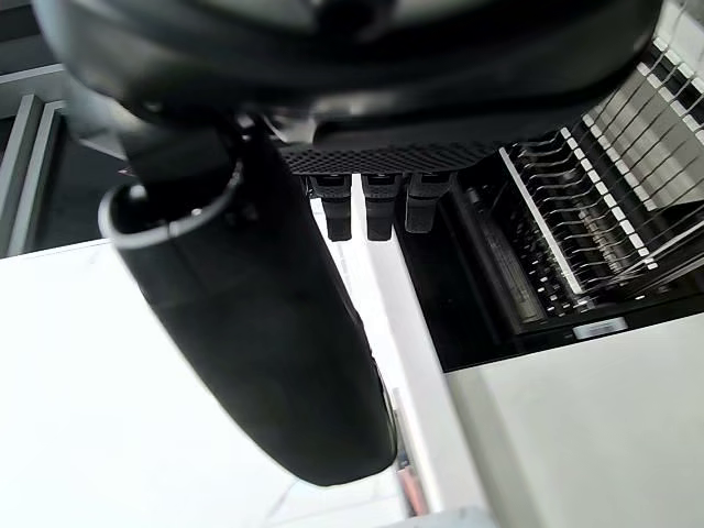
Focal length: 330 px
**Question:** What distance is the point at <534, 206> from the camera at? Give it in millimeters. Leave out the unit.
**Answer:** 463

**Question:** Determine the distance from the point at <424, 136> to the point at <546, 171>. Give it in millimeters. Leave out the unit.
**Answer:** 512

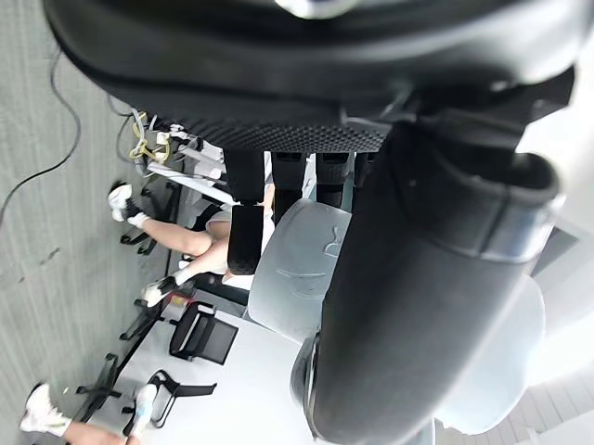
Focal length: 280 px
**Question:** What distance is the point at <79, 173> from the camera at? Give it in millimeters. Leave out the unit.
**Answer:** 1205

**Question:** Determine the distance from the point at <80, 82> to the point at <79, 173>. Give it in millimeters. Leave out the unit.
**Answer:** 389

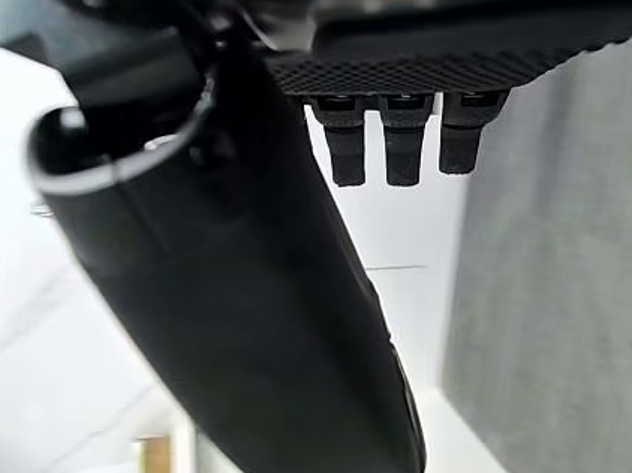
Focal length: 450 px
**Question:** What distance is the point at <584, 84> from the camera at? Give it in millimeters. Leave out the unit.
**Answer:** 800

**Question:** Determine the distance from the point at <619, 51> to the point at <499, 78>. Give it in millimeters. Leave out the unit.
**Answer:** 876

